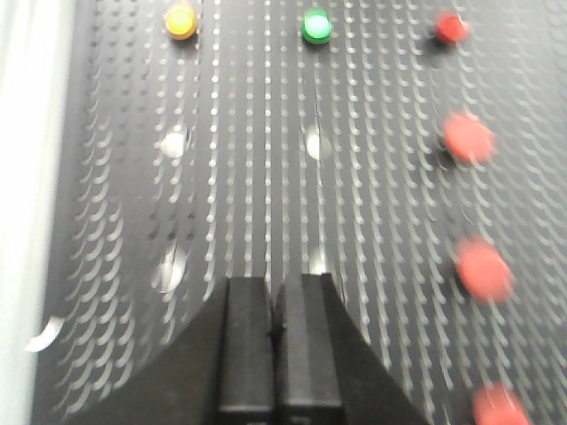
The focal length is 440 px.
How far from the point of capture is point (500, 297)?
366 millimetres

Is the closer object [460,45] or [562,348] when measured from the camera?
[562,348]

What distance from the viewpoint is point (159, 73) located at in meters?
0.418

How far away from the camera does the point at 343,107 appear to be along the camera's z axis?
412 millimetres

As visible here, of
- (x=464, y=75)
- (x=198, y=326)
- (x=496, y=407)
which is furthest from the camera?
(x=464, y=75)

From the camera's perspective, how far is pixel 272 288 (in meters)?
0.343

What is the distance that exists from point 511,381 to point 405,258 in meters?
0.126

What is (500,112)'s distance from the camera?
40.9 cm

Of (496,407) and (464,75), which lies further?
(464,75)

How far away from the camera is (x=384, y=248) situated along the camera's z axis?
36.9 centimetres

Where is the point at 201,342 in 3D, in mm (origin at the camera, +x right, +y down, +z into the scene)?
(-14, 28, 82)

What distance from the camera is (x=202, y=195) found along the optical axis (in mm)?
385

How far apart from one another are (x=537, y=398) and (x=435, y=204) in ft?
0.571

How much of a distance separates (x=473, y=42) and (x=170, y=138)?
0.311 meters

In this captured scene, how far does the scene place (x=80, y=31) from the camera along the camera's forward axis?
1.414 feet

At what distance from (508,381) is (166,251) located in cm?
29.8

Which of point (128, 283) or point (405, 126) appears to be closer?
point (128, 283)

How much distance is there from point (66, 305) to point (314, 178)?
0.233m

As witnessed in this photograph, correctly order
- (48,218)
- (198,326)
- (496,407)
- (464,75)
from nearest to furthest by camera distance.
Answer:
(198,326) → (496,407) → (48,218) → (464,75)

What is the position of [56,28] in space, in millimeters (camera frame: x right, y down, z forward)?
(-207, -158, 416)

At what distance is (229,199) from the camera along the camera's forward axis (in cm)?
38.5

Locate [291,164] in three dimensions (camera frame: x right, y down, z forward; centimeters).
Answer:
(1.6, -2.8, 39.7)

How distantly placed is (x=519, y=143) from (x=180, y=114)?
311mm
